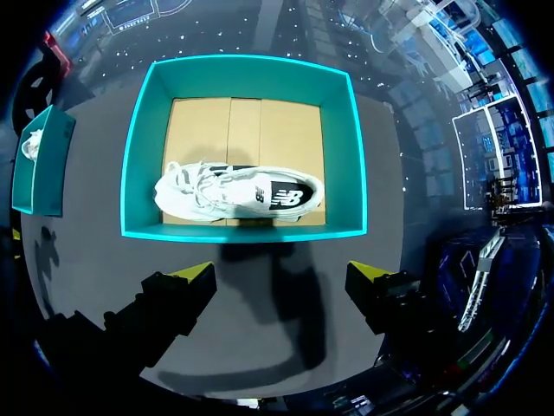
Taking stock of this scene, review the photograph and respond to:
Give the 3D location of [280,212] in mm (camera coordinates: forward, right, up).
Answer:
(277, -1, -19)

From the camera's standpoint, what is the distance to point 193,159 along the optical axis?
1.113 ft

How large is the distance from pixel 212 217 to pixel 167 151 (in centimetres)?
18.6

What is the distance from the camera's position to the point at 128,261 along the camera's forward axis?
29.6 cm

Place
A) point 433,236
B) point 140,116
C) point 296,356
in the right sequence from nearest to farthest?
point 140,116
point 296,356
point 433,236

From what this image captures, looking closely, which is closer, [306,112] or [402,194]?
[306,112]

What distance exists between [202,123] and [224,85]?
0.095m

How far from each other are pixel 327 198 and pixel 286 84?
256 mm

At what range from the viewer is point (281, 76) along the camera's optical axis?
0.296 m

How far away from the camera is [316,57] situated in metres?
0.431

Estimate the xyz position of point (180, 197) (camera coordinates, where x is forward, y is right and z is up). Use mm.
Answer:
(267, -163, 4)

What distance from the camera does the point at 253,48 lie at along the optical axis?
1.264 feet

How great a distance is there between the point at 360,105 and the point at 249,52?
350 mm

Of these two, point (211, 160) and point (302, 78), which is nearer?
point (302, 78)

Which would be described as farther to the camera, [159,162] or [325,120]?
[325,120]

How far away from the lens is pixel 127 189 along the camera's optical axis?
0.649 feet

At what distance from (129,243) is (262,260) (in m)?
0.311

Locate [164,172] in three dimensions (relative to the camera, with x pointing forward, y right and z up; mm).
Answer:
(325, -241, 56)

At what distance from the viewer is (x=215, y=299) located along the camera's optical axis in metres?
0.338

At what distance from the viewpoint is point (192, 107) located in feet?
1.117

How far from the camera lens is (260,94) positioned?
1.163 feet

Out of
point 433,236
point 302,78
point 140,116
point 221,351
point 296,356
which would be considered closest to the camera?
point 140,116

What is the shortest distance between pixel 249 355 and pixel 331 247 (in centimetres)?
35.8
